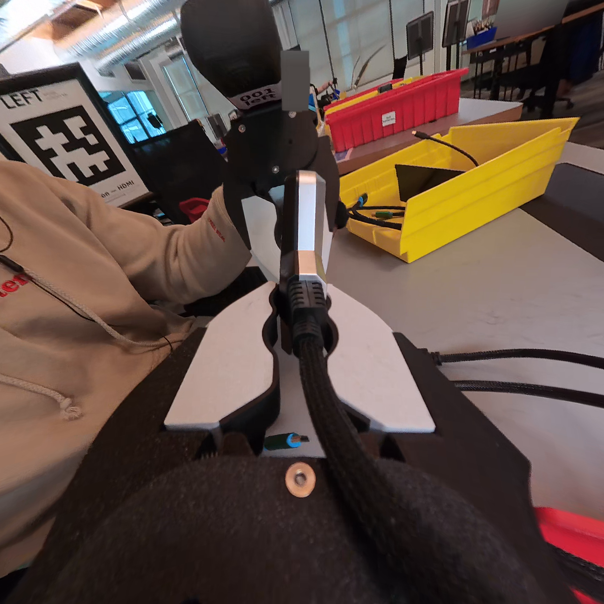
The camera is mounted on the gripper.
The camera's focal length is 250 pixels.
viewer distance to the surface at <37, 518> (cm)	25.9
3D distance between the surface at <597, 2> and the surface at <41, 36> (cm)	680.5
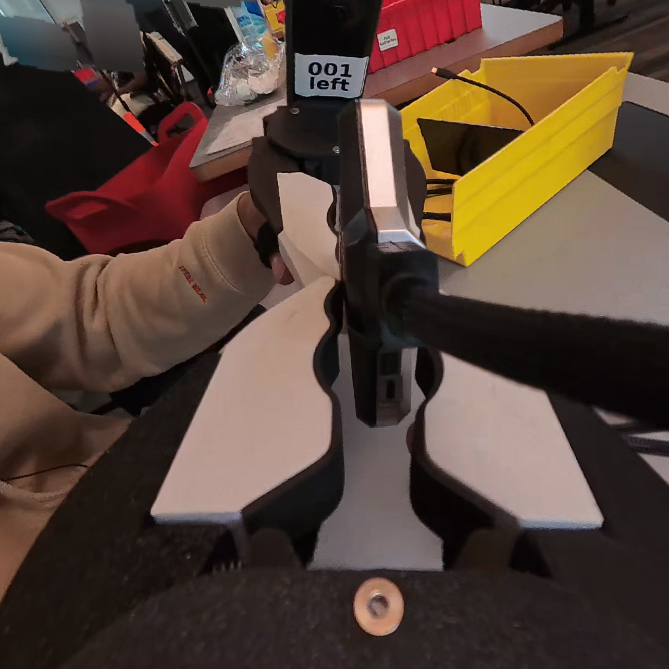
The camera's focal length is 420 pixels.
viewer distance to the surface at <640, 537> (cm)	5.8
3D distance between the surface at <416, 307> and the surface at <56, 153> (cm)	129.1
